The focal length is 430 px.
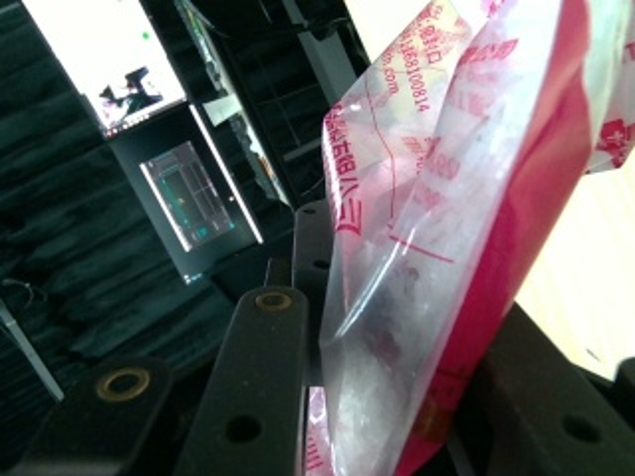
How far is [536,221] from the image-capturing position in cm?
5.6

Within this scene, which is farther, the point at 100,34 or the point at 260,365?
the point at 100,34

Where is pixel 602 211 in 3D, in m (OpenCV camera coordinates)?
(0.189, -0.018, 0.281)

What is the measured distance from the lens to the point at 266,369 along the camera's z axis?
0.061m

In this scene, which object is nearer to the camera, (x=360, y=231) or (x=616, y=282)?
(x=360, y=231)

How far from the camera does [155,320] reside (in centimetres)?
222.3

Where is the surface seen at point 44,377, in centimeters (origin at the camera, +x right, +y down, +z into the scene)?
(-137.2, 70.4, 217.6)

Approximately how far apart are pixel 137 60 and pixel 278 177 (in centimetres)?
81.4

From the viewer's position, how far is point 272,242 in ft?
6.076

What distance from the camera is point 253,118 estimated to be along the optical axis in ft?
4.138

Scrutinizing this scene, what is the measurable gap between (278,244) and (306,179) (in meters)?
0.309

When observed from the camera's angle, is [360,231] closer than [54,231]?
Yes

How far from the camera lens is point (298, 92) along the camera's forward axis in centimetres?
193.9

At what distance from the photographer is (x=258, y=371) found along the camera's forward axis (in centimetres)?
6.1

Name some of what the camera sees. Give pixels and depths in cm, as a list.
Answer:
- bag (459, 179): 6.3 cm
- lit monitor (118, 60): 163.2 cm

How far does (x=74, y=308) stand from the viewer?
215.9 centimetres

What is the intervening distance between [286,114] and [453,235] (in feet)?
6.472

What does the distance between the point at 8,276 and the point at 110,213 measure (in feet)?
1.873
